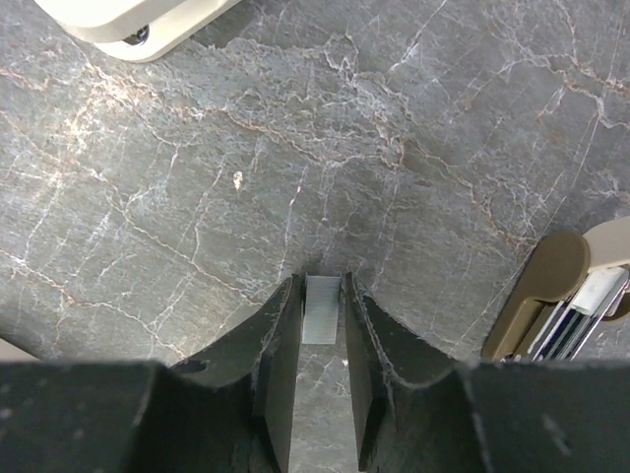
Operator: Tell me the distance from the viewpoint to point [190, 229].
Robot: approximately 14.5 cm
Operator: Q: distance between point [491, 326] and point [277, 33]?
Robot: approximately 13.2 cm
Operator: What is the true 3D distance from point [368, 100] to point [370, 102]?
Robot: approximately 0.1 cm
Operator: Is point [482, 352] or is point [368, 100] the farther one from the camera?
Robot: point [482, 352]
Operator: For this image, determine the depth of point [277, 33].
Robot: approximately 13.1 cm
Operator: Compute the depth of point [370, 102] in camera coordinates.
Robot: approximately 13.9 cm
